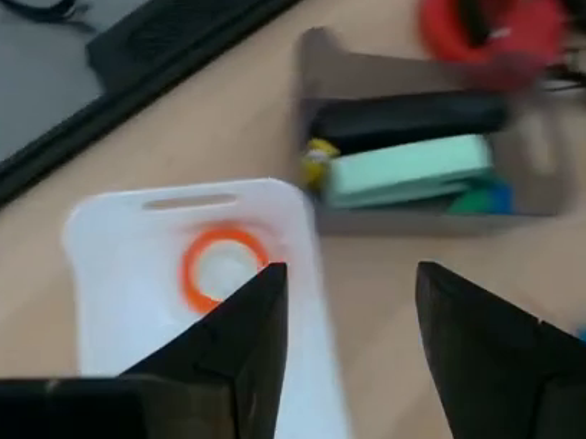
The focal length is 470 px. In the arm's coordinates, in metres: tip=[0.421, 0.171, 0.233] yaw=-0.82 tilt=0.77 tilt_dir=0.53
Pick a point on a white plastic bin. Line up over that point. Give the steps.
White plastic bin: at (117, 299)
Going straight down, the gripper lands at: (252, 353)
Gap right in the picture ≈ -0.092 m
Gap up in the picture ≈ 0.031 m
Picture right, in the arm's axes = (cos(yaw), sin(yaw)) = (cos(-0.82), sin(-0.82)) = (0.682, -0.731)
Picture up, in the arm's axes = (-sin(yaw), cos(yaw)) = (0.731, 0.682)
Move = gap right × picture right + gap up × picture up = -0.092 × (0.682, -0.731) + 0.031 × (0.731, 0.682) = (-0.040, 0.088) m
Goal = tip + move = (0.421, 0.171) + (-0.040, 0.088) = (0.381, 0.259) m
Length of the move = √((-0.040)² + 0.088²) = 0.097 m
Lined up to begin with (within 0.02 m)? 0.097 ≥ 0.02, so no
